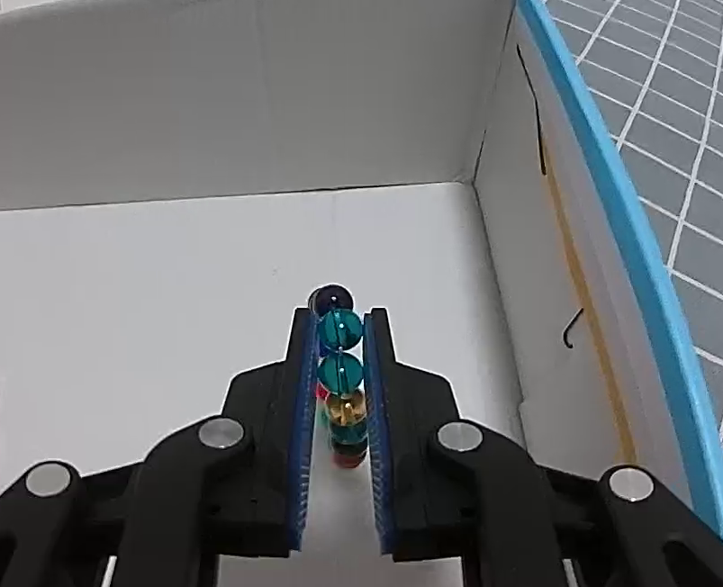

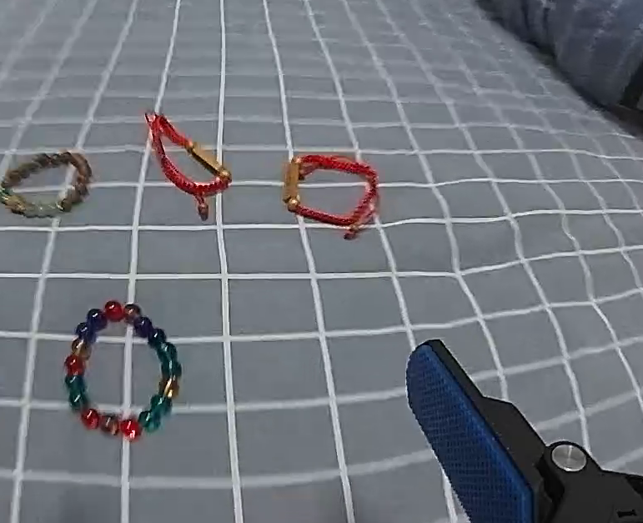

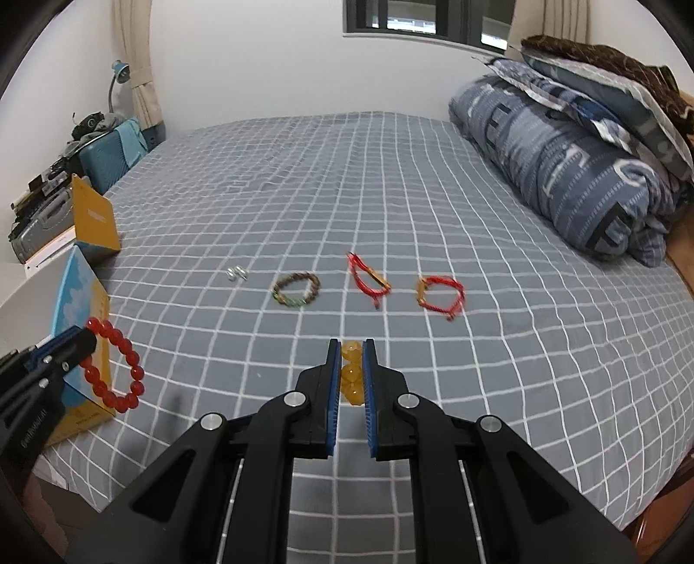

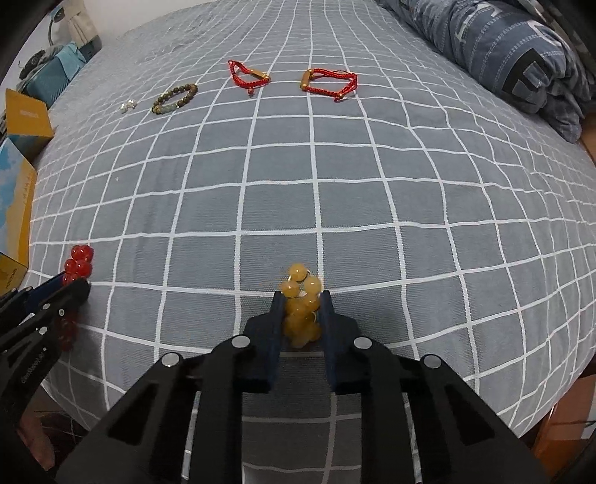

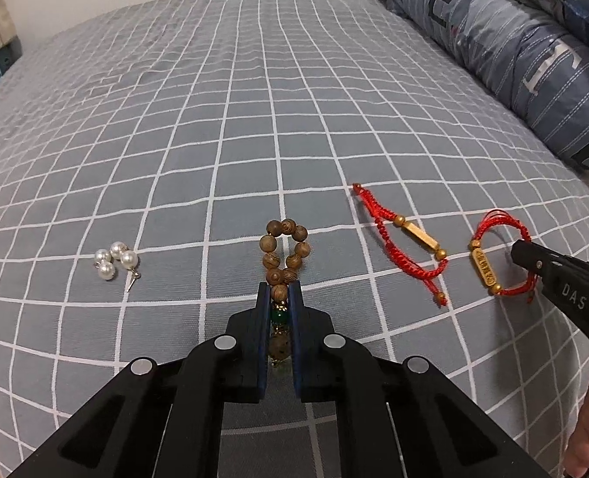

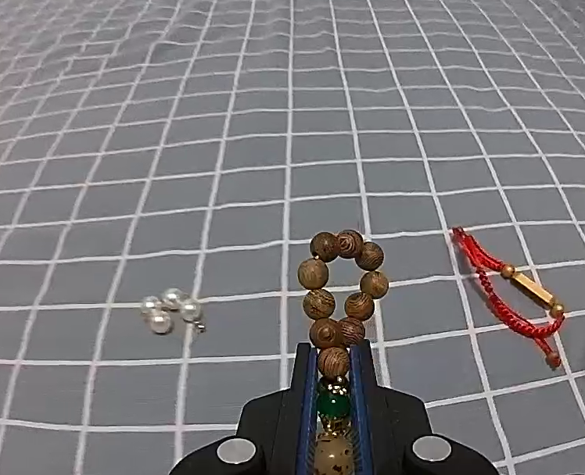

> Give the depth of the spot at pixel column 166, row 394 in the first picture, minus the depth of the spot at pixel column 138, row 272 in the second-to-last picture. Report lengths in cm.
7.2 cm
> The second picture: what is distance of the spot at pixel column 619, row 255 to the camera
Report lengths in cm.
approx. 34.2 cm
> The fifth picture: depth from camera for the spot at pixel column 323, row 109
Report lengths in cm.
approx. 26.8 cm
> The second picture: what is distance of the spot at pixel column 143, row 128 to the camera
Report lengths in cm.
approx. 34.5 cm
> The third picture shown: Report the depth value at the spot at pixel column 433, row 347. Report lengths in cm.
approx. 27.7 cm
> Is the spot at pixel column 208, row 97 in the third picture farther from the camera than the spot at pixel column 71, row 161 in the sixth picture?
yes
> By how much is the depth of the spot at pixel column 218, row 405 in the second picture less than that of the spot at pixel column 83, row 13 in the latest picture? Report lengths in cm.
33.6 cm
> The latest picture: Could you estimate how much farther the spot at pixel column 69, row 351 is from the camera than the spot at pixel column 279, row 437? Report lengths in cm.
approx. 15.6 cm
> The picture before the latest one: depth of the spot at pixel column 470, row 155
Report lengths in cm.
approx. 24.2 cm
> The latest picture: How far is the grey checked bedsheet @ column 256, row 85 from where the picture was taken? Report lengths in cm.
approx. 41.6 cm
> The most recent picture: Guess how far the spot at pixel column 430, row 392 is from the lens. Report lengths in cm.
approx. 21.6 cm
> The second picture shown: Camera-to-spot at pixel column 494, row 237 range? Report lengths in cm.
approx. 33.3 cm
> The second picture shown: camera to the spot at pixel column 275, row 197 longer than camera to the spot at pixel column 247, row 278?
yes
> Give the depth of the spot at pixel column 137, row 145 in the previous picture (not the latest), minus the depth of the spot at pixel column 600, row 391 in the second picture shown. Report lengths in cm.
-5.8 cm
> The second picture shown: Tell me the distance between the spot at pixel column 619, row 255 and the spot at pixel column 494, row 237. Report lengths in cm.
approx. 11.1 cm
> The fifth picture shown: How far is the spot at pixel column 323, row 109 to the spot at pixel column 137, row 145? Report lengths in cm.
approx. 19.7 cm
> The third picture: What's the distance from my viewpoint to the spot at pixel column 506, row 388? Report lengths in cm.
approx. 23.5 cm
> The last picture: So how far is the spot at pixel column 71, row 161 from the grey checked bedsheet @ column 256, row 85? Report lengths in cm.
approx. 17.4 cm
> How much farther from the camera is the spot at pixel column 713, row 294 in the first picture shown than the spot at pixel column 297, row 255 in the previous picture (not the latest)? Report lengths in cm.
10.4 cm
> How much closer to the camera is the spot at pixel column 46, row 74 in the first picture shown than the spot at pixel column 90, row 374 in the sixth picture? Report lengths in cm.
4.5 cm
